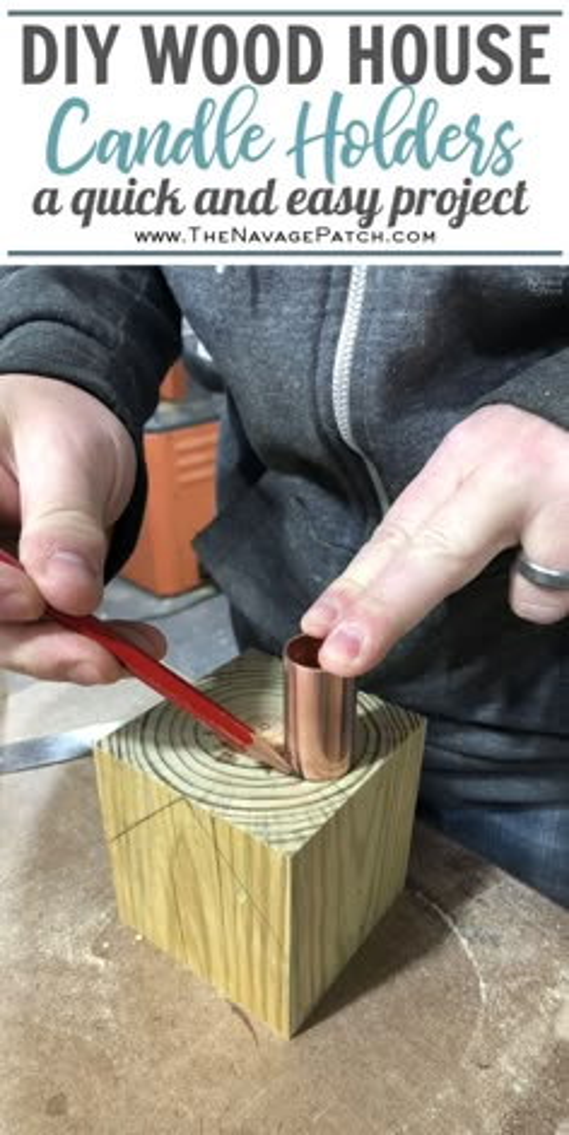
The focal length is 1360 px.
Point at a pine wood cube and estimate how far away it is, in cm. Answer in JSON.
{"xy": [256, 844], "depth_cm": 42.0}
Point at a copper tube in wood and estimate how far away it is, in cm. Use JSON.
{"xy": [317, 714], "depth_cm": 43.9}
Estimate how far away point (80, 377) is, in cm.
51.0
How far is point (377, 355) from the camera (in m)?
0.482
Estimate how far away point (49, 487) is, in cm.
47.1
